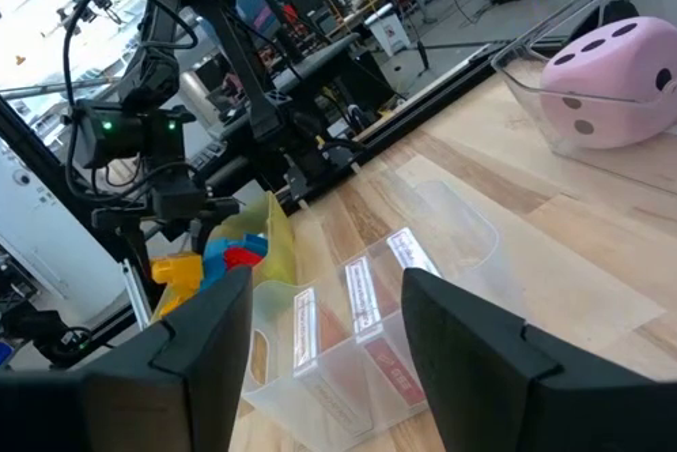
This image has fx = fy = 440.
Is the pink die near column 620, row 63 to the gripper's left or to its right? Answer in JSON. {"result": "right"}
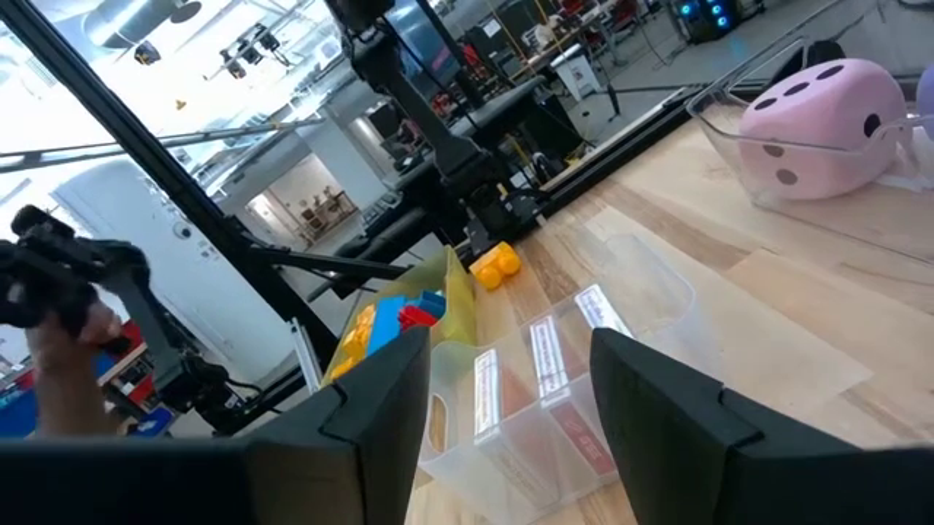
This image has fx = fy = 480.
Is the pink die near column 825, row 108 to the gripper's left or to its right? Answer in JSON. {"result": "right"}
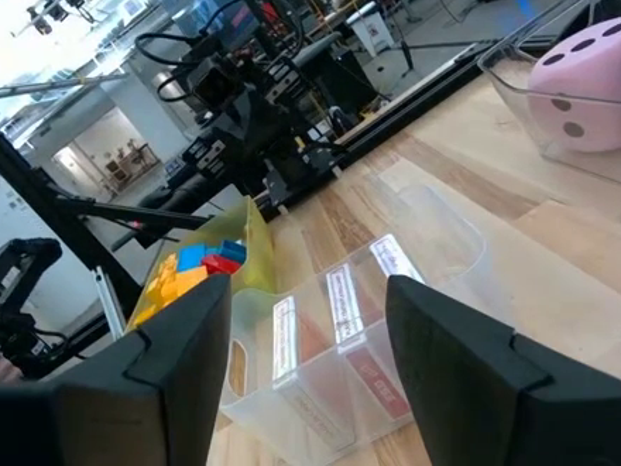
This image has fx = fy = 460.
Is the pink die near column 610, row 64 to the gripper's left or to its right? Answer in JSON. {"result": "right"}
